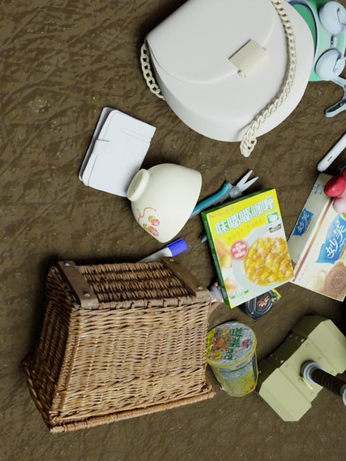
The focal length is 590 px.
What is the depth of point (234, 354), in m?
0.991
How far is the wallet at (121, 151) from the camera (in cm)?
83.8
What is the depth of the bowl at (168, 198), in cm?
85.0
